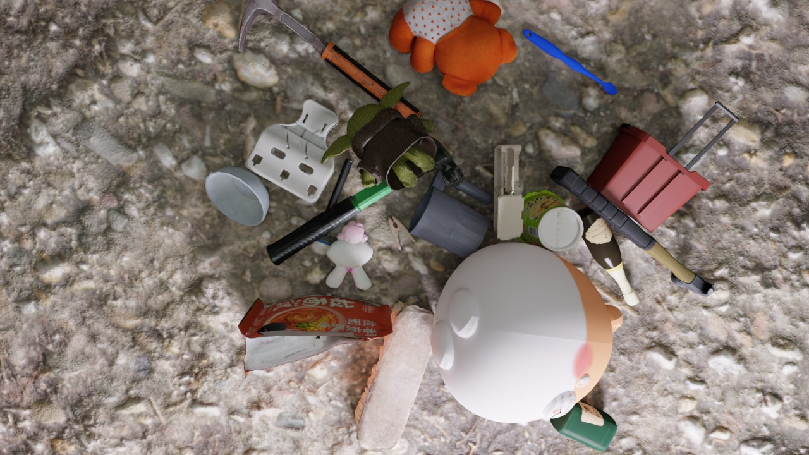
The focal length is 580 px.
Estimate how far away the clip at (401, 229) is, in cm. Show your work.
Endpoints: (389, 216), (407, 245)
Real size ≈ 5.7 cm
Apparent size = √((407 - 389)² + (245 - 216)²) = 34 px
Depth = focal length × real size / apparent size = 580 × 5.7 / 34 = 97.2 cm
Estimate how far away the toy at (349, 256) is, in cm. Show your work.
Endpoints: (358, 222), (358, 289)
Real size ≈ 10.9 cm
Apparent size = 289 - 222 = 67 px
Depth = focal length × real size / apparent size = 580 × 10.9 / 67 = 94.4 cm
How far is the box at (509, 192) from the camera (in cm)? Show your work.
Endpoints: (508, 144), (508, 240)
Real size ≈ 14.4 cm
Apparent size = 240 - 144 = 96 px
Depth = focal length × real size / apparent size = 580 × 14.4 / 96 = 87.0 cm
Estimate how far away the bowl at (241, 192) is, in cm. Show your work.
Endpoints: (207, 195), (268, 195)
Real size ≈ 9.5 cm
Apparent size = 268 - 207 = 61 px
Depth = focal length × real size / apparent size = 580 × 9.5 / 61 = 90.3 cm
